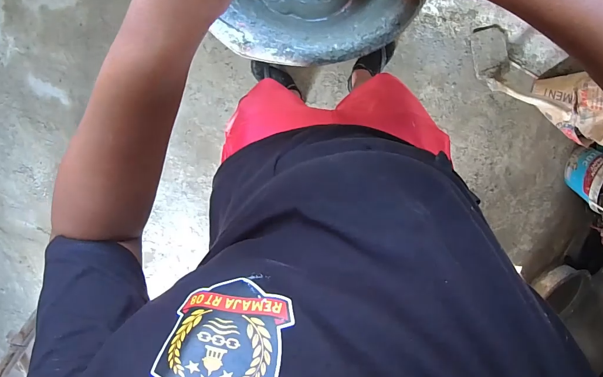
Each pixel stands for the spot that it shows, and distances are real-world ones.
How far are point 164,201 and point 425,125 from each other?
1.147m

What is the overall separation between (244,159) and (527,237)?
5.829ft

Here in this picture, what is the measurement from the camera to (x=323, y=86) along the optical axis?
50.20 inches

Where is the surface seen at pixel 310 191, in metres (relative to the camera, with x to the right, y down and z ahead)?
(0.008, 0.002, 0.321)

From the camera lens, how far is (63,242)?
0.257m

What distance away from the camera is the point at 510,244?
168.2cm

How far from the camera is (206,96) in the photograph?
1257 mm

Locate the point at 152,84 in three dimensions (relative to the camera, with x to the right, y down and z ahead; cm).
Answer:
(-8.2, -5.6, 18.1)

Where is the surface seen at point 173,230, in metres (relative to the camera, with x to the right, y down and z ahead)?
(-0.547, 0.188, 1.484)

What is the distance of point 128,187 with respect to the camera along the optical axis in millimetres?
257

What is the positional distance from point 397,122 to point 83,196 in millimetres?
474

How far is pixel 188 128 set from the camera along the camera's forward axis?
4.309ft

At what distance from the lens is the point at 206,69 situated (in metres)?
1.216

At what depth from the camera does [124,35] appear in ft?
0.553

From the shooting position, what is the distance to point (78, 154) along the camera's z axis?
225mm
